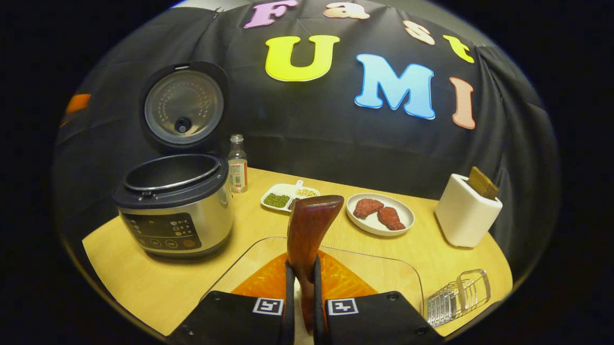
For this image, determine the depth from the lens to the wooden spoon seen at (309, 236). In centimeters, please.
Looks like 9.5cm.
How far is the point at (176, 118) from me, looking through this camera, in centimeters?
I'd estimate 26.4cm.
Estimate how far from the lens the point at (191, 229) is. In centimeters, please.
That's 18.9cm.
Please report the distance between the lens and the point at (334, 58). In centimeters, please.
About 55.0cm from the camera.
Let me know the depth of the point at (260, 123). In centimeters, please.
68.4cm, roughly.
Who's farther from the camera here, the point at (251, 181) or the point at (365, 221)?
My answer is the point at (251, 181).
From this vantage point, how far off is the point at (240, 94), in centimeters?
The depth is 64.7cm.
